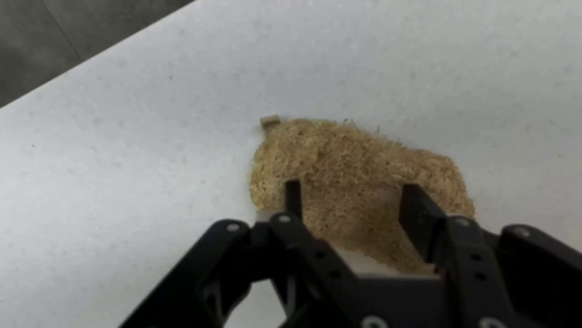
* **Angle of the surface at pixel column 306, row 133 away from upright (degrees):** 58 deg
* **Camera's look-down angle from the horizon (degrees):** 68 deg
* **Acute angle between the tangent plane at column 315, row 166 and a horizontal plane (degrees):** 9 deg
